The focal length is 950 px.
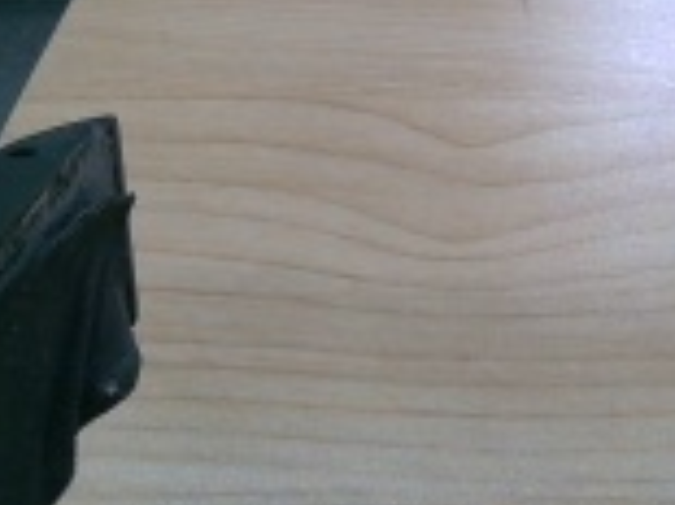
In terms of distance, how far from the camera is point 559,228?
164 millimetres

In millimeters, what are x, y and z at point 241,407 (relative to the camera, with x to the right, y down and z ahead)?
(-14, 22, 143)

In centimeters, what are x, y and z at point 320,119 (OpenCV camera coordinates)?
(-0.3, -2.6, 18.6)

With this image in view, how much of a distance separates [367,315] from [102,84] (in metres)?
0.081

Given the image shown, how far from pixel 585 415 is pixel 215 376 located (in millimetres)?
55

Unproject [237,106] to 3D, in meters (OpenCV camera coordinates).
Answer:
(-0.020, -0.029, 0.189)

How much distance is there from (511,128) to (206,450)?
85 mm

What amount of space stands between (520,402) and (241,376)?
1.64 inches

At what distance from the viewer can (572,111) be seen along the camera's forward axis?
0.606 feet

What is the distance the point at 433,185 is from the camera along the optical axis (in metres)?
0.172

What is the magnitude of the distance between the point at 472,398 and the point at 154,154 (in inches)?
3.06

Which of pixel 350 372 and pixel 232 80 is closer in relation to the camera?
pixel 350 372

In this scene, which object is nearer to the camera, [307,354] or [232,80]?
[307,354]

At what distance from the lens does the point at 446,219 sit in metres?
0.166

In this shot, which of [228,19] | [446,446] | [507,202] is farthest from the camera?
[228,19]

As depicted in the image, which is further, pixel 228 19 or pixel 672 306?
pixel 228 19

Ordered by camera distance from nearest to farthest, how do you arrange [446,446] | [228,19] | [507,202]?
[446,446] < [507,202] < [228,19]

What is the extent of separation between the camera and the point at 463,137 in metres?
0.180

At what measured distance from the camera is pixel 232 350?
0.149 metres

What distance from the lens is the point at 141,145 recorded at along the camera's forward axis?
182mm

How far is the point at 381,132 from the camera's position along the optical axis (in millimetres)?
182

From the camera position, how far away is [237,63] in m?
0.199
